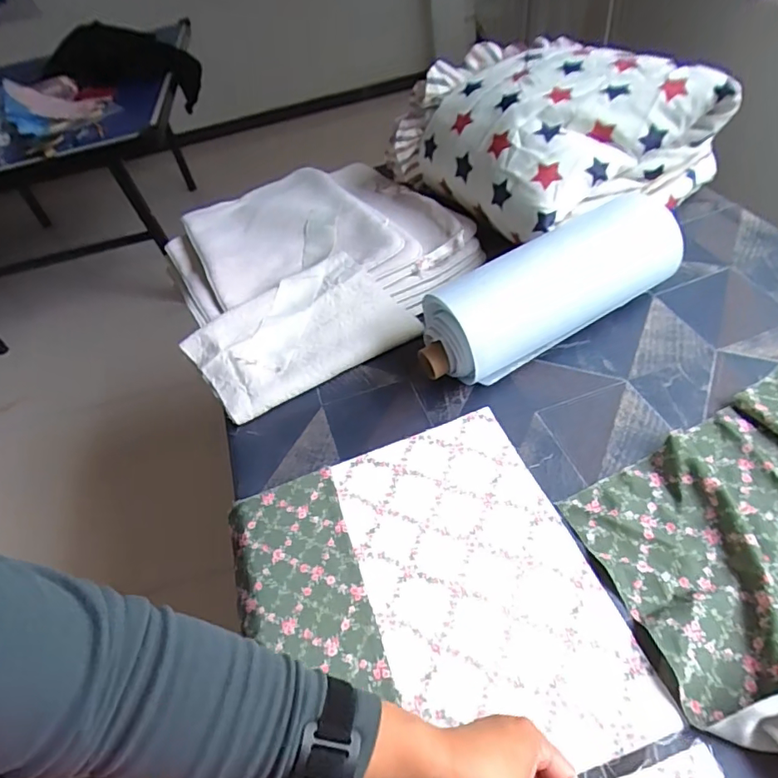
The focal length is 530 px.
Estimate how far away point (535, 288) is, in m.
0.653
